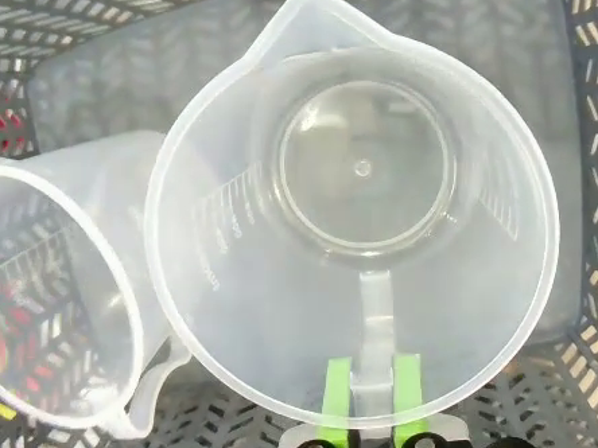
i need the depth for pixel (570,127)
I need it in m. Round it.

0.20

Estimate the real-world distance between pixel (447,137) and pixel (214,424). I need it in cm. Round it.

18

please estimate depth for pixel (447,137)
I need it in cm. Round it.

19

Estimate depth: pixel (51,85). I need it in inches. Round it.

9

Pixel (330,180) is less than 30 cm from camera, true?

yes

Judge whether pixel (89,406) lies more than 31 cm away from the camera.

no

